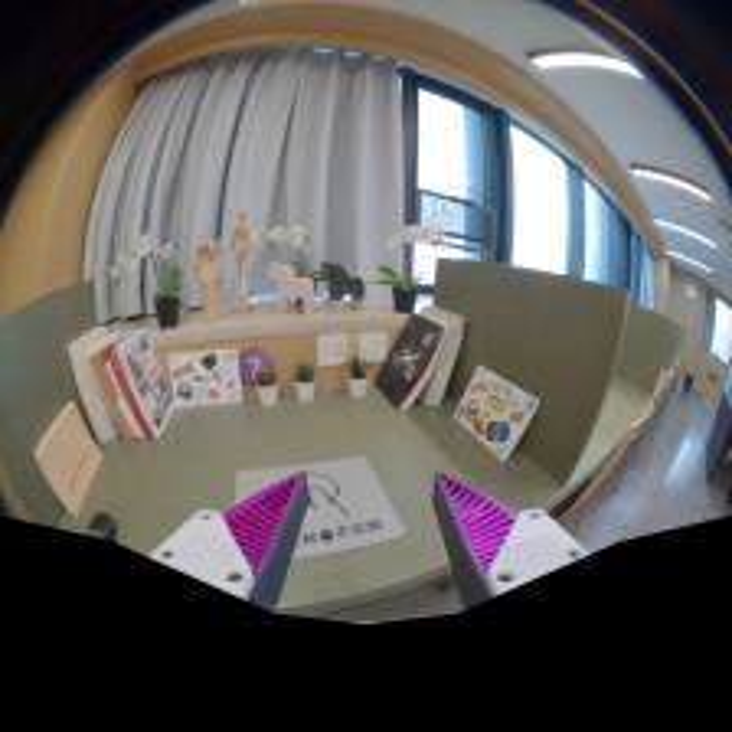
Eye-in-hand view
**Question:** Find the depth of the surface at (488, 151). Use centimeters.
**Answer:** around 125.1 cm

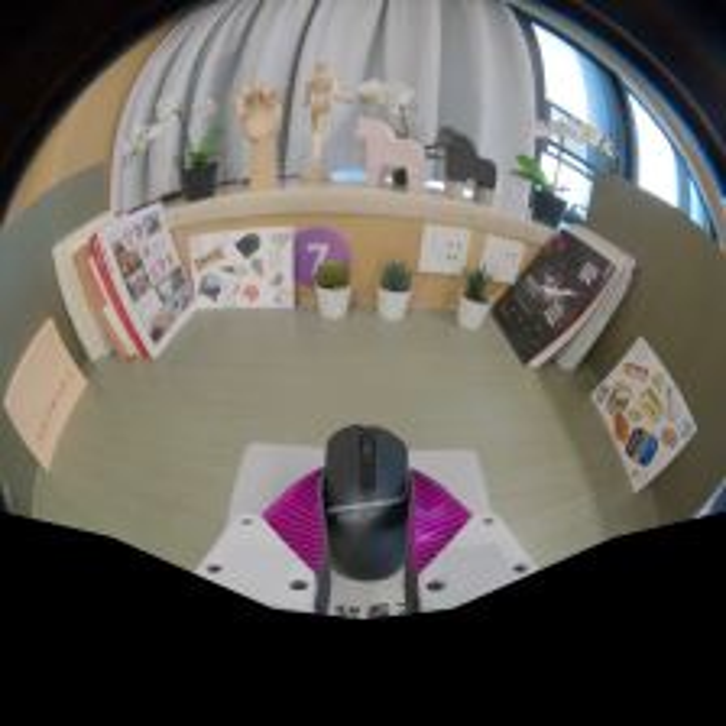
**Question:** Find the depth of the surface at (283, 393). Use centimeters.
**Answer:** around 34.6 cm

